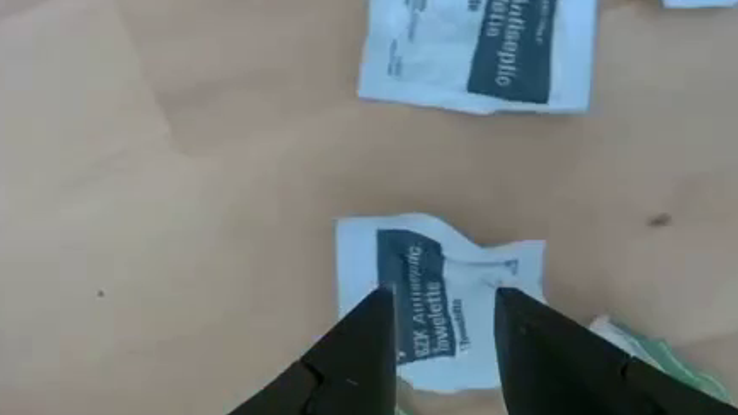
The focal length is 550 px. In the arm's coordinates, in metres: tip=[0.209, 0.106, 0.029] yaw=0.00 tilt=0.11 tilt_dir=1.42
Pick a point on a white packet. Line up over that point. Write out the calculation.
White packet: pixel (403, 254)
Going straight down, the gripper lands at: (427, 252)
Error right in the picture ≈ -0.006 m
Error up in the picture ≈ -0.001 m
Picture right, in the arm's axes = (cos(yaw), sin(yaw)) = (cos(0.00), sin(0.00)) = (1.000, 0.000)
Picture up, in the arm's axes = (-sin(yaw), cos(yaw)) = (0.000, 1.000)
Move = error right × picture right + error up × picture up = -0.006 × (1.000, 0.000) + (-0.001) × (0.000, 1.000) = (-0.006, -0.001) m
Goal = tip + move = (0.209, 0.106) + (-0.006, -0.001) = (0.203, 0.105) m
Length of the move = √((-0.006)² + (-0.001)²) = 0.006 m
Lined up to begin with (within 0.02 m)? 0.006 < 0.02, so yes
